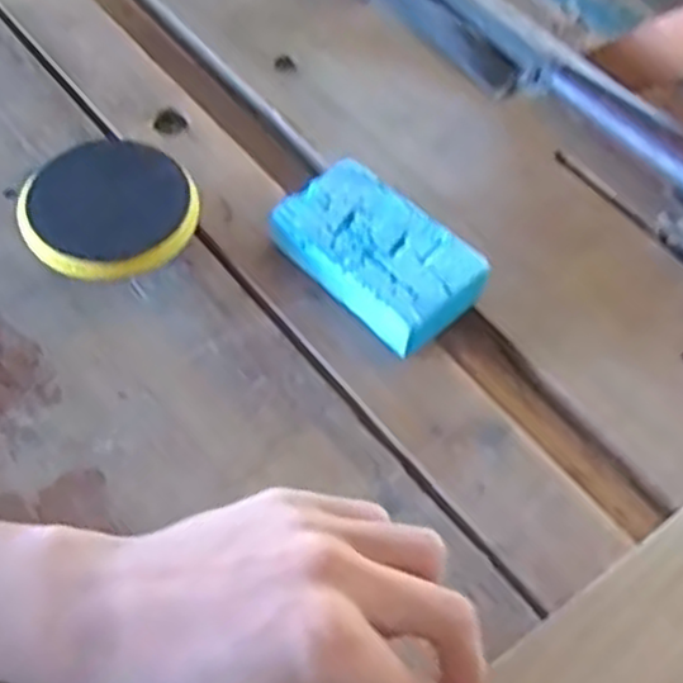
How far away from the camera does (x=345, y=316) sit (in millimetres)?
473

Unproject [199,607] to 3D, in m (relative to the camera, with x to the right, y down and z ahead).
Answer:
(-0.046, 0.086, 0.292)

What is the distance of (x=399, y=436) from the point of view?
44.0cm

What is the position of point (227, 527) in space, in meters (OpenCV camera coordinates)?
(-0.041, 0.065, 0.316)

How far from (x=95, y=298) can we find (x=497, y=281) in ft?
0.710

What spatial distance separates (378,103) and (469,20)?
9.5 cm

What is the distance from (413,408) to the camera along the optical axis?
447 millimetres

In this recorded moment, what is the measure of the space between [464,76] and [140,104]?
0.203m

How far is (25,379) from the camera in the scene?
433 millimetres

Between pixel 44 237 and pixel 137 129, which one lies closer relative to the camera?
pixel 44 237

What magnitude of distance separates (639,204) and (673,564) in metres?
0.229

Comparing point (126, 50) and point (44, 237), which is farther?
point (126, 50)

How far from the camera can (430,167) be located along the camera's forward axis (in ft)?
1.806

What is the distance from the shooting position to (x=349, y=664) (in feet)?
0.921

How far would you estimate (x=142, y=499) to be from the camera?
0.405 meters

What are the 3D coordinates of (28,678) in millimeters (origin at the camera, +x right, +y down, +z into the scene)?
(-104, 111, 293)

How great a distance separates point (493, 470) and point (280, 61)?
29.9cm

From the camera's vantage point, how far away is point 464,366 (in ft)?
1.580

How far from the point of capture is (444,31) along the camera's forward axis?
0.601 meters

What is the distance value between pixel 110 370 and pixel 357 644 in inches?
8.09
